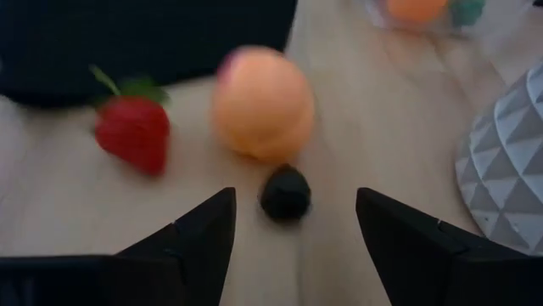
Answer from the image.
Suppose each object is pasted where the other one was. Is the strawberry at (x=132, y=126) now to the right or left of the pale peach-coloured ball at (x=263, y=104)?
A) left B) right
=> B)
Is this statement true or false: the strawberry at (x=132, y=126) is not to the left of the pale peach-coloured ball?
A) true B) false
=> B)
